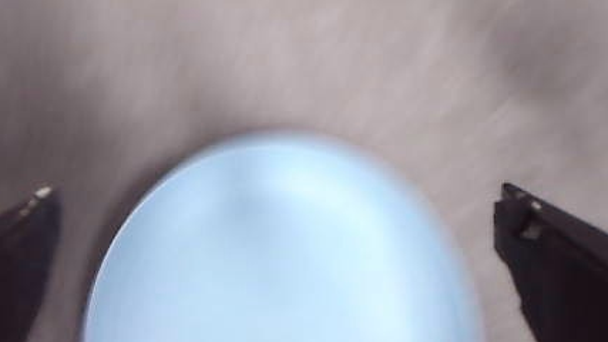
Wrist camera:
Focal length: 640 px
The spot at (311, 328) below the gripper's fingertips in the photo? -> yes
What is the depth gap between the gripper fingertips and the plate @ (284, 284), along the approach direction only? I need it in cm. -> 17.4 centimeters
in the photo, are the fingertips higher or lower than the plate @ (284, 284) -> higher
